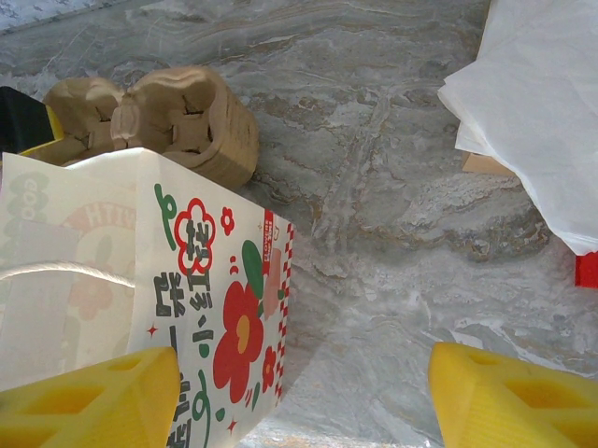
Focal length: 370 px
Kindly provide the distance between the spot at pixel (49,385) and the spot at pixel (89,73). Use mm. Approximately 662 millimetres.
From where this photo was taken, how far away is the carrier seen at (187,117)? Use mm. Roughly 397 millimetres from the viewpoint.
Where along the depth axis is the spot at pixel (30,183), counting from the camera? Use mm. I'd estimate 220 millimetres.
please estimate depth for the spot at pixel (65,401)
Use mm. The spot at pixel (65,401) sits about 71 millimetres away.
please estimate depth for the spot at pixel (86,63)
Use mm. 598 millimetres from the camera.
